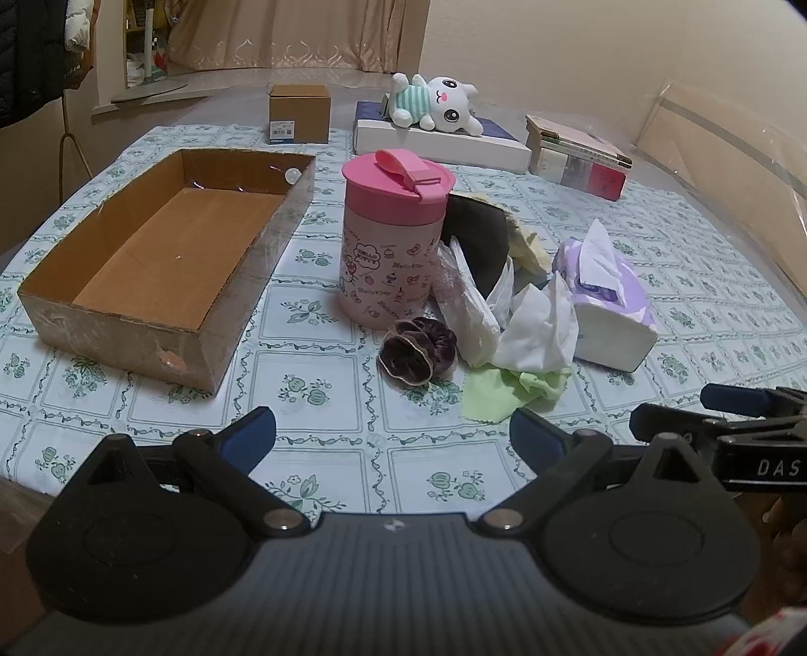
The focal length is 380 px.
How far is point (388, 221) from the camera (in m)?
0.271
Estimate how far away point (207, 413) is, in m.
0.247
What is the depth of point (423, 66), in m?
1.287
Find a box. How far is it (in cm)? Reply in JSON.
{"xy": [155, 285], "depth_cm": 32.6}
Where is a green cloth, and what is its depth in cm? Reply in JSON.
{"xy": [494, 392], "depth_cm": 29.5}
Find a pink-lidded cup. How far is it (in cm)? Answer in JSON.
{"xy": [396, 194], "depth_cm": 25.2}
